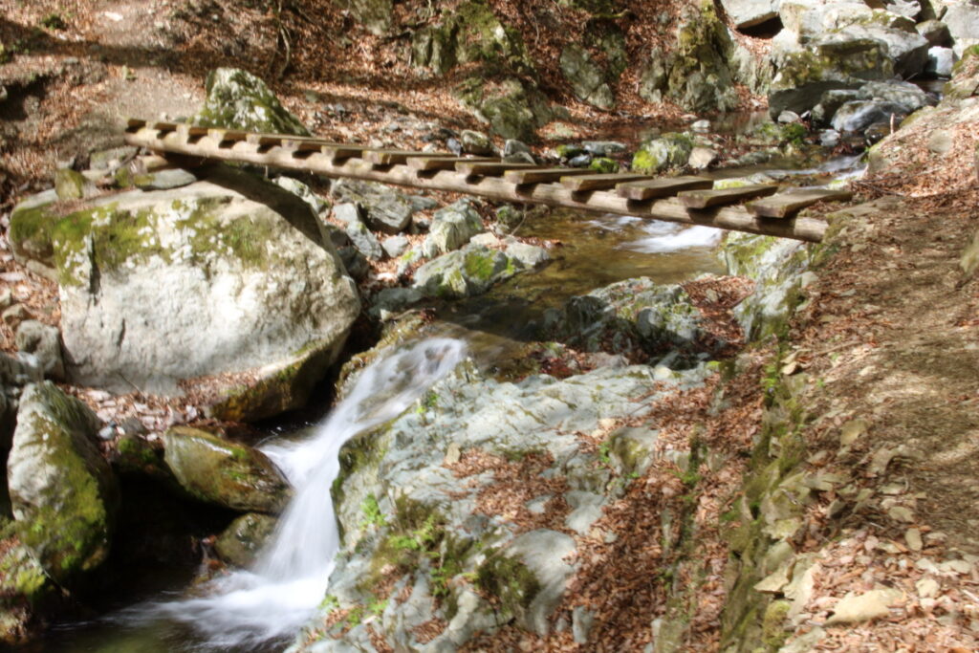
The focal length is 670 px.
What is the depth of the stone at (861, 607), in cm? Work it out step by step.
Edges: (828, 618), (905, 601)
Real span ≈ 24.0 cm
Apparent span = √((905 - 828)² + (618 - 601)²) = 79 px
Depth = focal length × real span / apparent span = 670 × 24.0 / 79 = 203.5 cm
